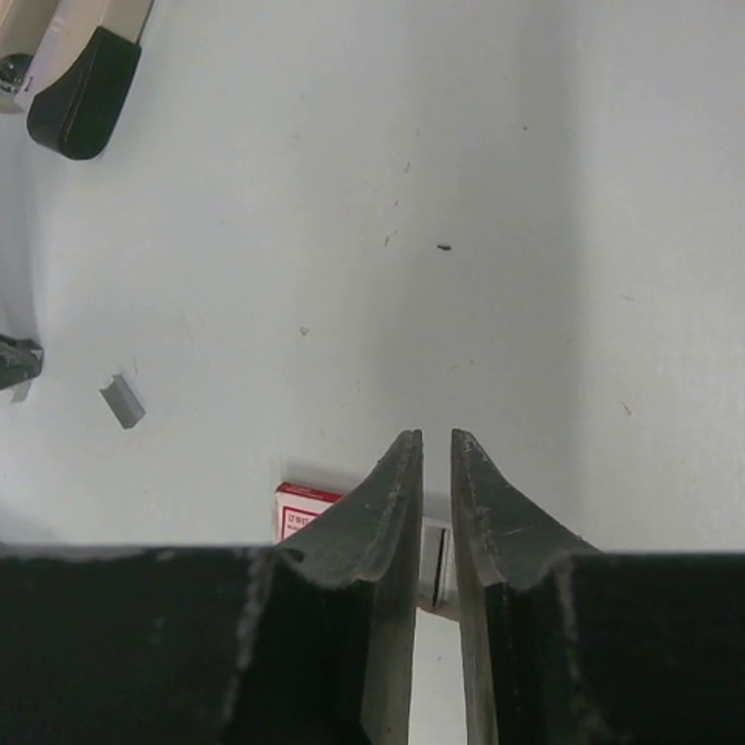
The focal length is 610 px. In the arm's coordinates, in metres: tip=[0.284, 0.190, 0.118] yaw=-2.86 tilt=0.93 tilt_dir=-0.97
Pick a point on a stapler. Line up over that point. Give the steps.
Stapler: pixel (51, 61)
Spot straight below the gripper: (533, 413)
Error right in the picture: about -0.226 m
Error up in the picture: about 0.166 m
Picture right, in the arm's axes = (cos(yaw), sin(yaw)) = (cos(-2.86), sin(-2.86)) = (-0.961, -0.278)
Picture up, in the arm's axes = (-sin(yaw), cos(yaw)) = (0.278, -0.961)
Move = error right * picture right + error up * picture up = -0.226 * (-0.961, -0.278) + 0.166 * (0.278, -0.961) = (0.263, -0.097) m
Goal = tip + move = (0.284, 0.190) + (0.263, -0.097) = (0.547, 0.093) m
Length of the move = sqrt(0.263^2 + (-0.097)^2) = 0.280 m
Already lined up (within 0.02 m)? 0.280 >= 0.02, so no
